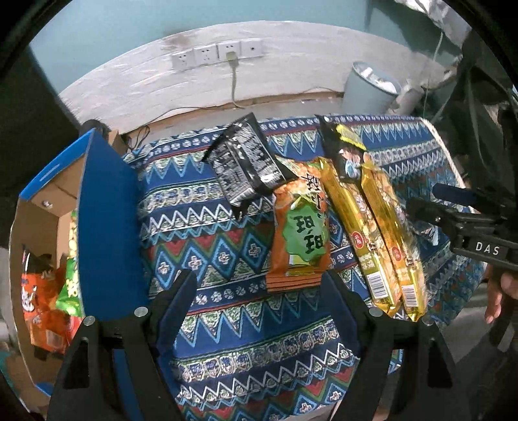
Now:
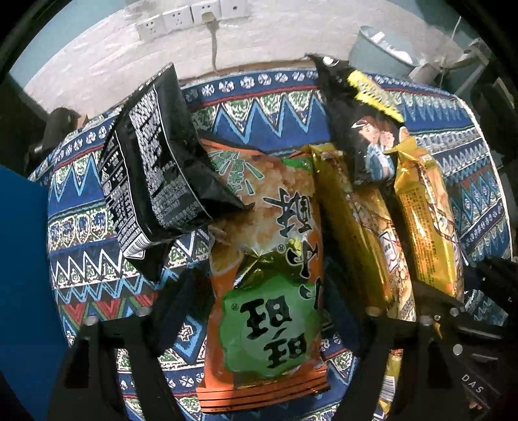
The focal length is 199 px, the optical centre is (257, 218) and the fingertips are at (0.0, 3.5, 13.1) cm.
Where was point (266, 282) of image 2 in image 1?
[303, 208]
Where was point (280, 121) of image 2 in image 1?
[301, 146]
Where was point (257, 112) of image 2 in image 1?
[289, 141]
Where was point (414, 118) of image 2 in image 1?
[380, 140]
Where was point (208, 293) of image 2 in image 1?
[270, 227]
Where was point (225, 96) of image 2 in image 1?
[273, 131]
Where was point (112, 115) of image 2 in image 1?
[202, 132]
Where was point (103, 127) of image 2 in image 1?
[197, 139]
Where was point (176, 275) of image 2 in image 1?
[252, 219]
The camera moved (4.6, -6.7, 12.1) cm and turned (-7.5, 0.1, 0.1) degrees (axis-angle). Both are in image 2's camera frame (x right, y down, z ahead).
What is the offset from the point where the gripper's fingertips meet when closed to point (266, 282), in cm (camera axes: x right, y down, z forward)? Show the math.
Match in image 1: (303, 208)
Lens distortion: small
Corrected for the turn = (303, 208) rotated by (7.5, -0.1, -0.1) degrees = (303, 181)
Parallax in y = 181 − 282 = -101 px
Pixels from centre = 181 − 218 = -37 px
Depth = (focal length × move down − pixels from centre × move ahead) / parallax = (199 × (-6.7) − (-37) × 12.1) / (-101) = (-1333.3 − (-447.7)) / (-101) = -885.6 / (-101) = 8.8 cm
Right of the camera = (x − centre x) × depth / focal length = (266 − 257) × 8.8 / 199 = 0.4 cm
Down from the camera = (y − centre y) × depth / focal length = (282 − 218) × 8.8 / 199 = 2.8 cm
From the fingertips = (right, down, depth) − fingertips = (0.4, 2.8, 8.8) − (0.0, 3.5, 13.1) = (0.4, -0.7, -4.3) cm
If I closed now, would that point be between the fingertips? maybe
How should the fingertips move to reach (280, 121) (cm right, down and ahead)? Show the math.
Match in image 1: (301, 146)
Lens distortion: too large to triangulate
Estimated depth ≈ 13.2 cm
Right of the camera ≈ 1.7 cm
Down from the camera ≈ -7.0 cm
From the fingertips = (right, down, depth) − fingertips = (1.7, -7.0, 13.2) − (0.0, 3.5, 13.1) = (1.7, -10.5, 0.1) cm
If I closed now, would that point be between the fingertips? no
